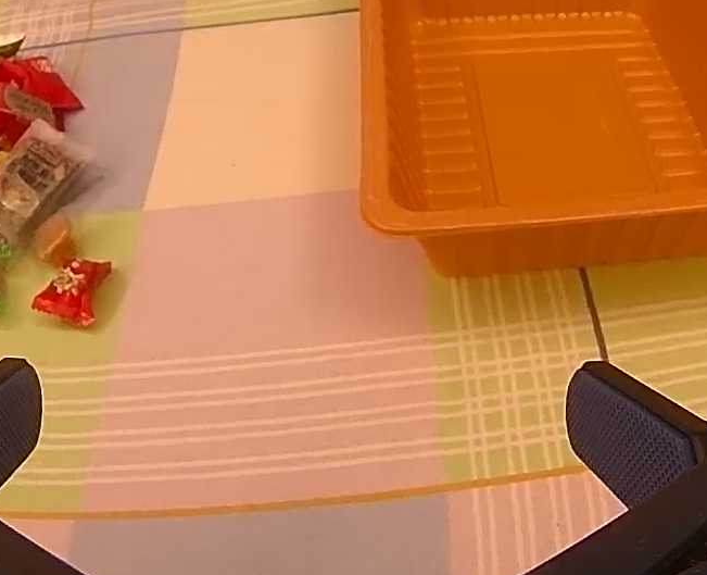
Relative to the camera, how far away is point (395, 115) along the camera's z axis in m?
0.394

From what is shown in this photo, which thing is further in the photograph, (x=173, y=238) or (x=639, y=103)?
(x=639, y=103)

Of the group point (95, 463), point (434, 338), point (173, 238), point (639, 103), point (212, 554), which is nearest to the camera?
point (212, 554)

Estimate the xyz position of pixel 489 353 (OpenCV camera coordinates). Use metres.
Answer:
(0.060, 0.030, 0.357)

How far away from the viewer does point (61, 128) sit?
1.566ft

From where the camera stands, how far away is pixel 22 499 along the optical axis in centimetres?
32.2

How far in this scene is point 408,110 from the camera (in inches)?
17.22

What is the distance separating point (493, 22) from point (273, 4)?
0.156 metres

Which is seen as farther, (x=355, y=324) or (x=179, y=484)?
(x=355, y=324)

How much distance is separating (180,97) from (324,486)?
0.276m

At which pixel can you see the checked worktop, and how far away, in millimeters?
(263, 346), 368 millimeters

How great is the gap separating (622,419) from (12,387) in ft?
0.289

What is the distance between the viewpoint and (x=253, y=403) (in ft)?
1.144

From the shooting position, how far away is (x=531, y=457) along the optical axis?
1.060ft

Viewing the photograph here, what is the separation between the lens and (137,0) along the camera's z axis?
56.7 cm

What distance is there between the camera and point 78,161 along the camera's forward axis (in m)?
0.431

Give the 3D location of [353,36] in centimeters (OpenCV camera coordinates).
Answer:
(0.1, -16.4, 51.9)

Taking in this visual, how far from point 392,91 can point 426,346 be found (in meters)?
0.129
